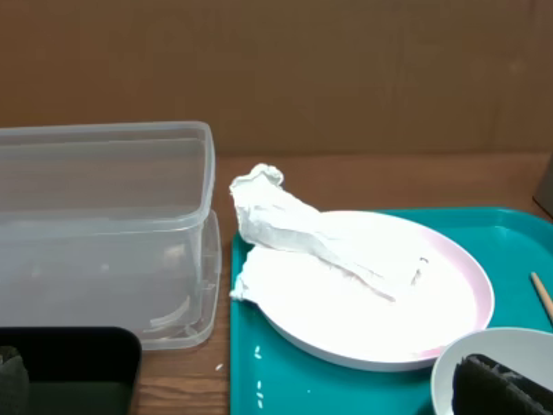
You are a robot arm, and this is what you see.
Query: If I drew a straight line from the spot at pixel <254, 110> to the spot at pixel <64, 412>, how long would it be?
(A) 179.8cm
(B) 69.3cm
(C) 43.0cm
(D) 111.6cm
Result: C
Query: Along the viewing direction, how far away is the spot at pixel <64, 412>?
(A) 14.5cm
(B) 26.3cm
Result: B
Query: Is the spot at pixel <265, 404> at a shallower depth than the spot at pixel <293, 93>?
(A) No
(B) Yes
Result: B
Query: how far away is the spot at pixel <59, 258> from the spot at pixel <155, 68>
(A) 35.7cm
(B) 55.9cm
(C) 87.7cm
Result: A
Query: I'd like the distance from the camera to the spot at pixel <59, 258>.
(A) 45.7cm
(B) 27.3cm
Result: B
